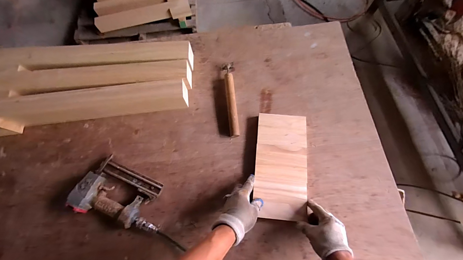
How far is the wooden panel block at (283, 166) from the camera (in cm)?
60.7
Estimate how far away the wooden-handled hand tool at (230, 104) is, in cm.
68.8
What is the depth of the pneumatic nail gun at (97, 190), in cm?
57.2
